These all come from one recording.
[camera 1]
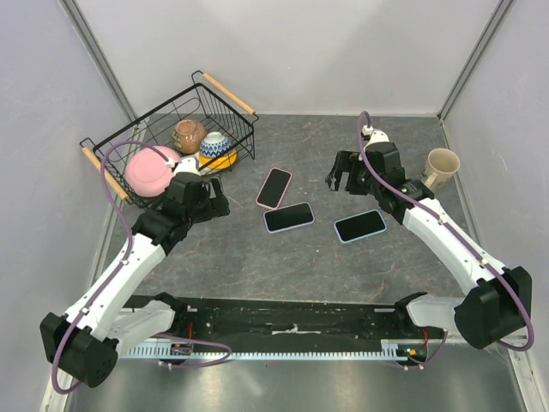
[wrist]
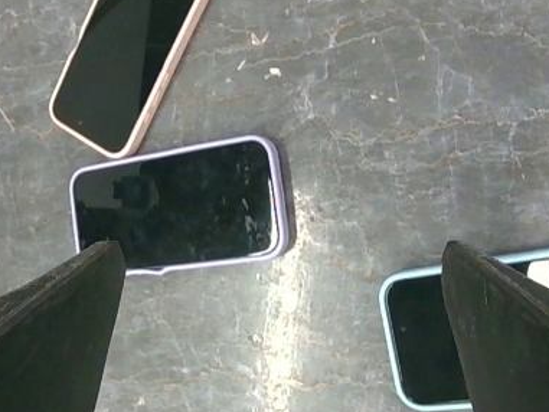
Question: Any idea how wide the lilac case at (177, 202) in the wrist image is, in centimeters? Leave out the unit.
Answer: 7.6

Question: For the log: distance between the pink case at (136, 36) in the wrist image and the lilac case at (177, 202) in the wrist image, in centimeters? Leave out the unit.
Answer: 11.4

